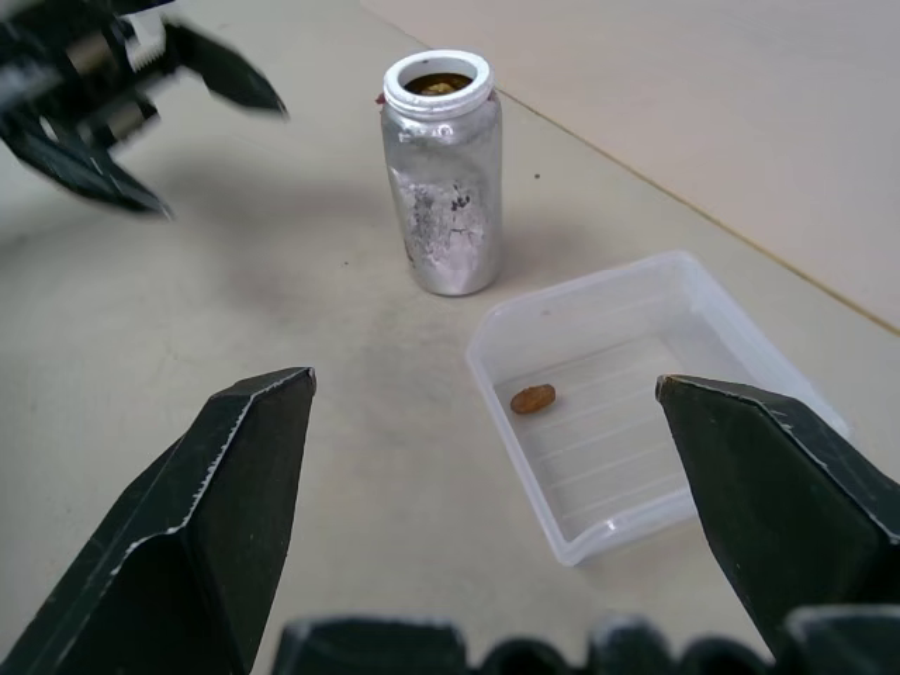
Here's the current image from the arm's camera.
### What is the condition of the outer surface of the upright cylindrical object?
Silvery, with worn and scuffed patches

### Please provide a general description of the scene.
A silvery jar with a white rim stands on a pale surface near a translucent plastic tray that holds a single small brown item. Dark gripper fingers extend into view from the lower corners, and another dark gripper appears blurred at the upper left.

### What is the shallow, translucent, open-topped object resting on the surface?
It is a plastic tray or container.

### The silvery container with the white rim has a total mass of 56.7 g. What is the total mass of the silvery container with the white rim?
The total mass of the silvery container with the white rim is 56.7 g.

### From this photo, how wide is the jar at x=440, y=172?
Roughly 0.049 m.

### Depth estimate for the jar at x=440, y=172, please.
Roughly 0.234 m.

